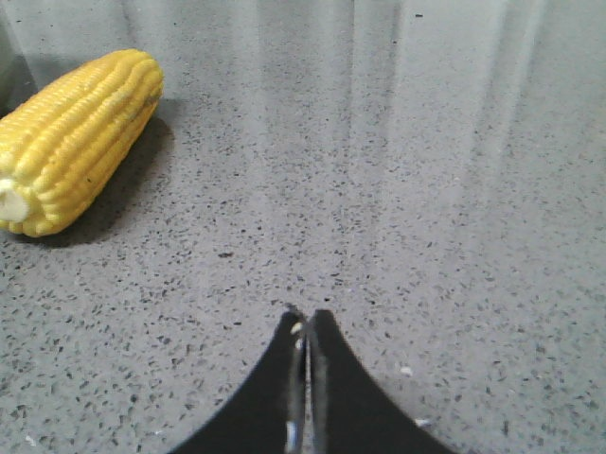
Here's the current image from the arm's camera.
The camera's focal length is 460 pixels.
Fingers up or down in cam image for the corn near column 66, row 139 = Up
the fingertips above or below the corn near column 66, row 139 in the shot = Below
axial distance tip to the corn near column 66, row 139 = 10.1 cm
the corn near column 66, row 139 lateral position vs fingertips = Left 10.1 cm
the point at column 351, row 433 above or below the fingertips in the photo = Below
